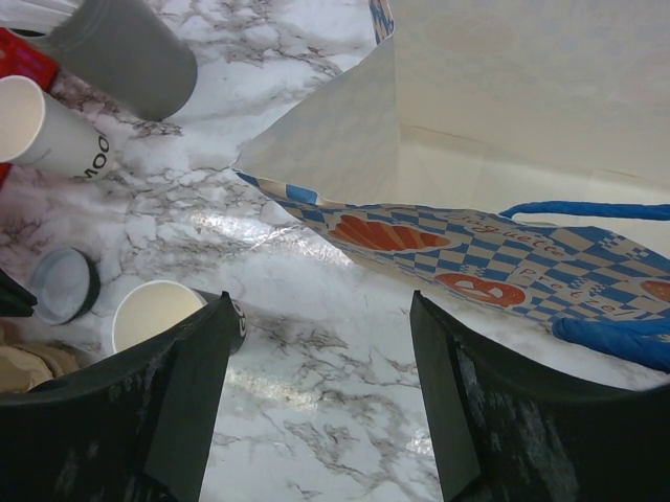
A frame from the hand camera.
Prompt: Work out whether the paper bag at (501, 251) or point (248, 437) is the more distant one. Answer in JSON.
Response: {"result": "point (248, 437)"}

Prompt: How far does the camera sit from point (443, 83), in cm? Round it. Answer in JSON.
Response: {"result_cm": 30}

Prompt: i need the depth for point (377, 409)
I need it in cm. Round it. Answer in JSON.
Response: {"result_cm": 39}

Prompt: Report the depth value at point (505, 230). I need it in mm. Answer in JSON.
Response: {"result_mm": 165}

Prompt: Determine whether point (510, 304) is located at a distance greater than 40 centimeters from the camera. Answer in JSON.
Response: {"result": false}

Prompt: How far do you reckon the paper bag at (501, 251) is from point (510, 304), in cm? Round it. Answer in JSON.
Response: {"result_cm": 7}

